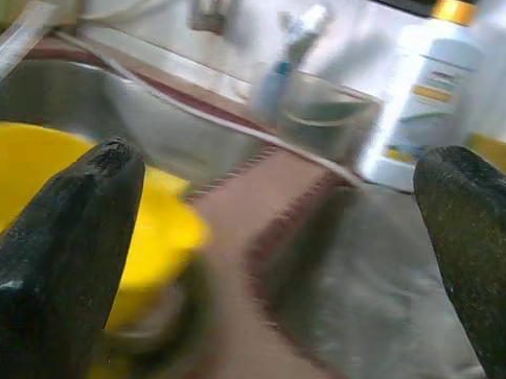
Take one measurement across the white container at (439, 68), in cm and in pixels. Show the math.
Actual size ≈ 22.5 cm
Endpoints: (398, 188), (462, 3)
Size in the image = √((462 − 398)² + (188 − 3)²) = 196 px
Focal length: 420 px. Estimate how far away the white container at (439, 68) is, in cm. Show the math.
Depth = focal length × actual size ÷ size in the image = 420 × 22.5 ÷ 196 = 48.2 cm
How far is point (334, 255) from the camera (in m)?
0.48
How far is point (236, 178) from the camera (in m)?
0.44
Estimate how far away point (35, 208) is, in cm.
6.6
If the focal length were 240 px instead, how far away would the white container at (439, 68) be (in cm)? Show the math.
Depth = focal length × actual size ÷ size in the image = 240 × 22.5 ÷ 196 = 27.6 cm
